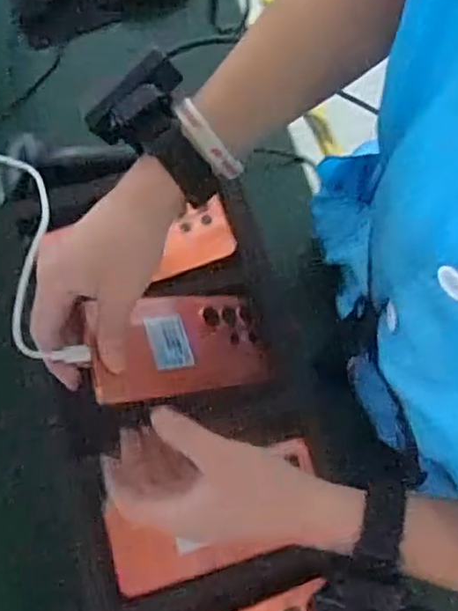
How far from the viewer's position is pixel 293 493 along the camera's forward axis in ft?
1.38

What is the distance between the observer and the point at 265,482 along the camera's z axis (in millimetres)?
424

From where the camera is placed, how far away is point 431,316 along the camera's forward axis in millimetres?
356

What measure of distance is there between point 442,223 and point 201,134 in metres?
0.17

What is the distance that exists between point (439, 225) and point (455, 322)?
1.94 inches

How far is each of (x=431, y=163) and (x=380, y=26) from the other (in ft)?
0.46

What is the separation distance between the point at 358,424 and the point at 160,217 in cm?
24.7

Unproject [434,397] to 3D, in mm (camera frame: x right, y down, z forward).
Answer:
(113, 51, 368)

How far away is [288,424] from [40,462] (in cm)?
20.4

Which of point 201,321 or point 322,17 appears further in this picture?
point 201,321

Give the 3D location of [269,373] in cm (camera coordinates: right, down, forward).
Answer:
(3.4, 5.7, 56.3)

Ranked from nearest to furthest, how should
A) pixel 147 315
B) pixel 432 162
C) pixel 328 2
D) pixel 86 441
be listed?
1. pixel 432 162
2. pixel 328 2
3. pixel 147 315
4. pixel 86 441

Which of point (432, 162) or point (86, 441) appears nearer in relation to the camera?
point (432, 162)

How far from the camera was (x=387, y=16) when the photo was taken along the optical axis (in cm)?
42.5

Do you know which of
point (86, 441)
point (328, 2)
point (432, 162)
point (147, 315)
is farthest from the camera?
point (86, 441)

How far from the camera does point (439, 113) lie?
329 mm

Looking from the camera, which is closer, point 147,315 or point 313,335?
point 147,315

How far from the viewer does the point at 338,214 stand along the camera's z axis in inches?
22.28

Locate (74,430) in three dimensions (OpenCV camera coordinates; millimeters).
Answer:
(-129, 105, 580)

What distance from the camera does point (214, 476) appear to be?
1.398ft

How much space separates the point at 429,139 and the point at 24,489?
40.8 cm

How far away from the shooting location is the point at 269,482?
0.42 m

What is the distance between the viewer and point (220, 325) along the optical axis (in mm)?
559
